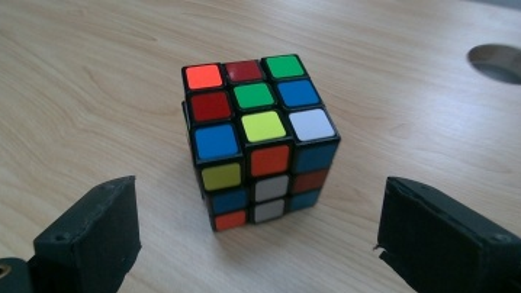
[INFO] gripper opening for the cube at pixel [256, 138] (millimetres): 56
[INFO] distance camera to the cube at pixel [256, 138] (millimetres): 117
